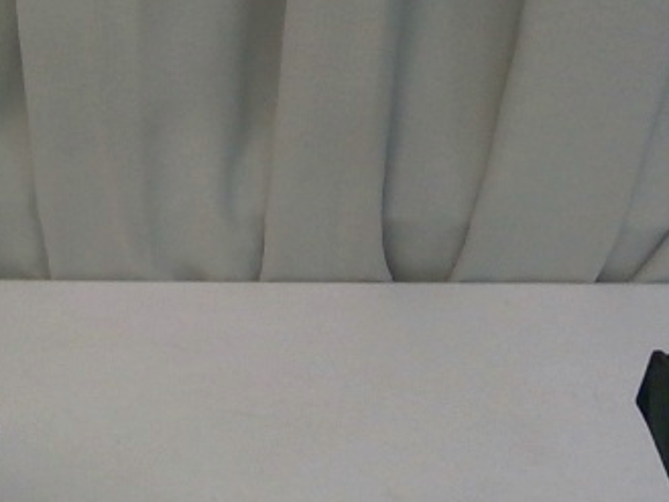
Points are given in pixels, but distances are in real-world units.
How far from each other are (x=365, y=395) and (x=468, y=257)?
131 mm

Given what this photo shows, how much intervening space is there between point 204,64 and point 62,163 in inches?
4.27

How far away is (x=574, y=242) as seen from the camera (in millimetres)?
547

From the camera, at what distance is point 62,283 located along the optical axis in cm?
53.8

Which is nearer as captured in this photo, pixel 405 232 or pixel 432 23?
pixel 432 23

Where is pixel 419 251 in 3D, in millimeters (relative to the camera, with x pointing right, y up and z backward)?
(55, 1, -554)

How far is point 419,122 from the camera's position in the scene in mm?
486

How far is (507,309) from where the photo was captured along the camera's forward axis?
1.821 ft

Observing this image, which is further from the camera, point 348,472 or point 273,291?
point 273,291

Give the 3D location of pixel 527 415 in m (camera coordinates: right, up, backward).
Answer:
(0.106, -0.091, -0.478)

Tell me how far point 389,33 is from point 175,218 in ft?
0.599

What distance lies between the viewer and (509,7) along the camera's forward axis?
45.3 cm

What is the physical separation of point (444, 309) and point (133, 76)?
0.834ft

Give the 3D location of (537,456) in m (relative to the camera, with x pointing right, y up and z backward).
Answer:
(0.106, -0.108, -0.456)

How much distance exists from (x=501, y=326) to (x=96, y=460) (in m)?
0.267

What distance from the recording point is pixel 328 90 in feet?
1.461

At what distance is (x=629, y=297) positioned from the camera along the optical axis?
22.69 inches

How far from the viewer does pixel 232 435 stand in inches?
17.55

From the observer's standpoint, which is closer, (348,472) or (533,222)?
(348,472)

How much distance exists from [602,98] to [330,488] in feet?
0.840

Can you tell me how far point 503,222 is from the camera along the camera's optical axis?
52.9 centimetres
